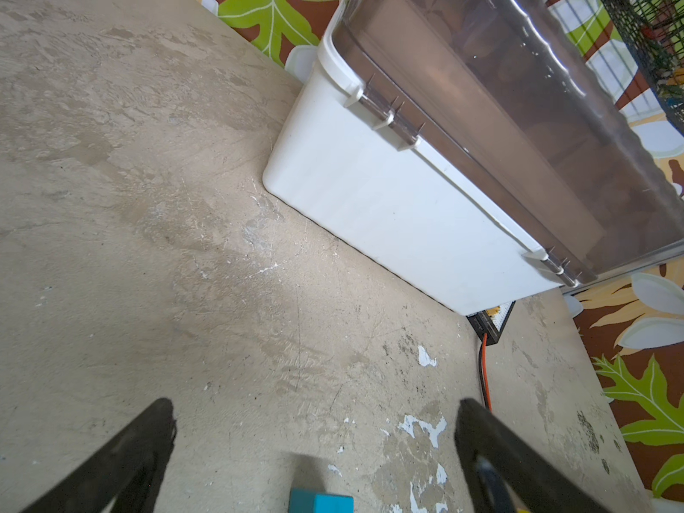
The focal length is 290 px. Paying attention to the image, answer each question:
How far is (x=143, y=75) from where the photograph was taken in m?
0.248

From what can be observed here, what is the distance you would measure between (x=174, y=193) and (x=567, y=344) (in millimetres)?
741

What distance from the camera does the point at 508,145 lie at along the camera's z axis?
0.717 ft

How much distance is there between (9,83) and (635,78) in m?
0.712

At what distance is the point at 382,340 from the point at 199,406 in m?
0.179

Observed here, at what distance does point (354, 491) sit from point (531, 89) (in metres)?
0.283

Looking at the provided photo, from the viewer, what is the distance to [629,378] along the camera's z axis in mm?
668

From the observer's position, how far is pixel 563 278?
0.957 ft

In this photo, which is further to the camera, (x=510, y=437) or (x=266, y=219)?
(x=266, y=219)

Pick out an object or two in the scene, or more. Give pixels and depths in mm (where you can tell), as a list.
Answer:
- teal wood cube (322, 502)
- white plastic box (395, 222): 280 mm

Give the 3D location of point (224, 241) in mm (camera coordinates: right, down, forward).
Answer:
(-98, -12, 229)

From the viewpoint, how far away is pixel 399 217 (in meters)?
0.274

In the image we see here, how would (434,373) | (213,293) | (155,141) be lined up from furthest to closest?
(434,373)
(155,141)
(213,293)

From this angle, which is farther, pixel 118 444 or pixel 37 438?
pixel 37 438

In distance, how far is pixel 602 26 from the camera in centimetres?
40.4

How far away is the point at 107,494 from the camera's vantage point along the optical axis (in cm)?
6.1

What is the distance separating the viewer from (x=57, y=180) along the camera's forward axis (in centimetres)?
17.0

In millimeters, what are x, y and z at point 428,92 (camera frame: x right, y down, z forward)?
(57, -102, 197)
